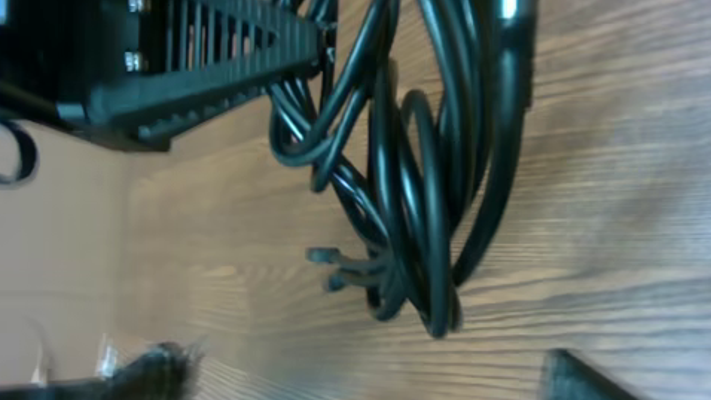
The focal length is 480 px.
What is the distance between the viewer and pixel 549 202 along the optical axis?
12.56 inches

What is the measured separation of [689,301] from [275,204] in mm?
416

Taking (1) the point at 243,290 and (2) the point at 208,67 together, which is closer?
(2) the point at 208,67

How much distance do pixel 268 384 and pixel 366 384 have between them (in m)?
0.157

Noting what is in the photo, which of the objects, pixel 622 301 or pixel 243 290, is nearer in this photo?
pixel 622 301

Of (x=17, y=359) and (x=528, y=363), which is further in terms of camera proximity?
(x=17, y=359)

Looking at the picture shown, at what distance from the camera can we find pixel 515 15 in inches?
3.68

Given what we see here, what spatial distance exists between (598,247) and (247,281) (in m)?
0.416

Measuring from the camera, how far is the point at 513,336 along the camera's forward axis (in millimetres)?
326

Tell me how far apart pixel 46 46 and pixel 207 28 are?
0.165 feet

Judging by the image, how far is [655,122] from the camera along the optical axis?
0.907ft

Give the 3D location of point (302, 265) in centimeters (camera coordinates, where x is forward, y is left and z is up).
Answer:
(51.3, 5.5, -6.9)

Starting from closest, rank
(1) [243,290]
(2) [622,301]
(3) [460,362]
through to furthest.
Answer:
(2) [622,301] < (3) [460,362] < (1) [243,290]

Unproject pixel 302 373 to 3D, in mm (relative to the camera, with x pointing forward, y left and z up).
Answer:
(491, 53, -176)

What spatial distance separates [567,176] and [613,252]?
2.22 inches

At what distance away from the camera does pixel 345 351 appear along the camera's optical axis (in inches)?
17.63

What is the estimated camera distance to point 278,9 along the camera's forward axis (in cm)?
17.6

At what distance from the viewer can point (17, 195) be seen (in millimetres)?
864

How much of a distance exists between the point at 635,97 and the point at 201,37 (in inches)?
9.93

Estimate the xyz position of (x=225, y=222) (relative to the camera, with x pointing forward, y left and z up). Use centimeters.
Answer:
(65.2, 17.3, -3.0)

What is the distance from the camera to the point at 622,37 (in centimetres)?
29.6

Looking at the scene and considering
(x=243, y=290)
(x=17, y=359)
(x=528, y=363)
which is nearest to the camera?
(x=528, y=363)

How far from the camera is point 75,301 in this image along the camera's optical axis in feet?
2.953
